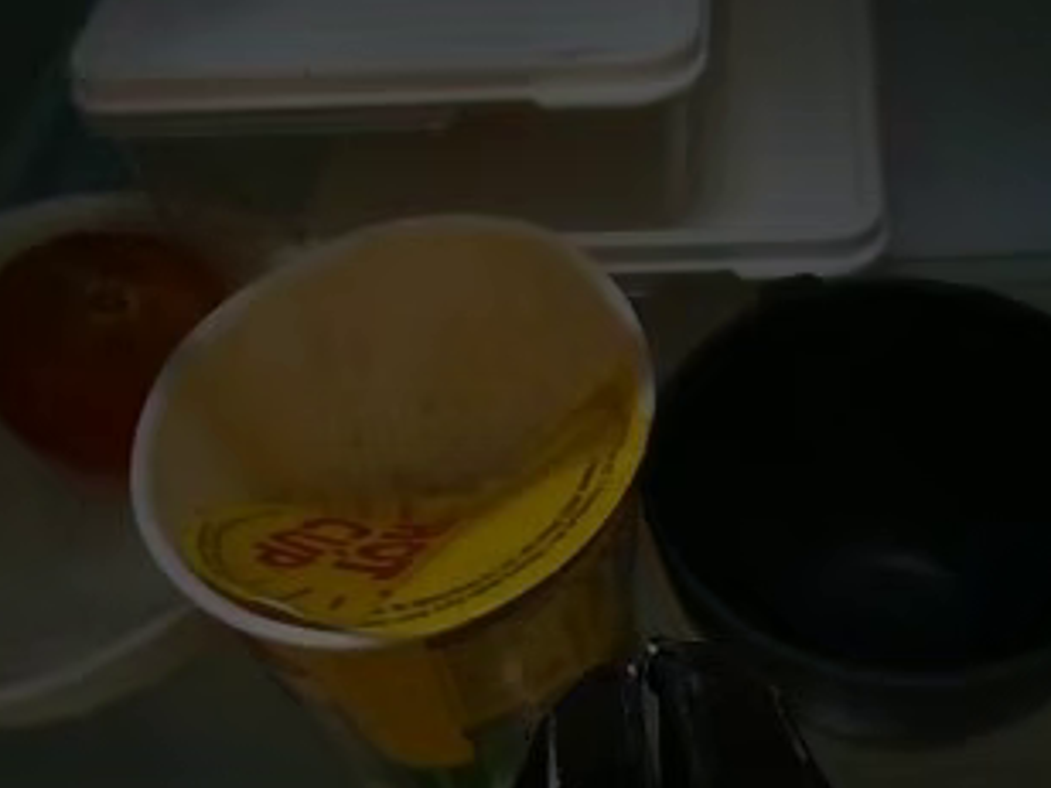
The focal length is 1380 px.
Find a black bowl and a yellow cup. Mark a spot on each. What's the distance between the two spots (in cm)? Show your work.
Black bowl: at (912, 492), depth ≈ 30.2 cm
Yellow cup: at (387, 451), depth ≈ 28.3 cm
Offset in the image plane ≈ 11.3 cm
Depth offset = 30.2 - 28.3 = 1.9 cm
Distance = √(offset in the image plane² + depth offset²) = √(11.3² + 1.9²) = 11.5 cm
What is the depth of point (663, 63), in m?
0.299
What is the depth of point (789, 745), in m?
0.087
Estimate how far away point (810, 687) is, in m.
0.255
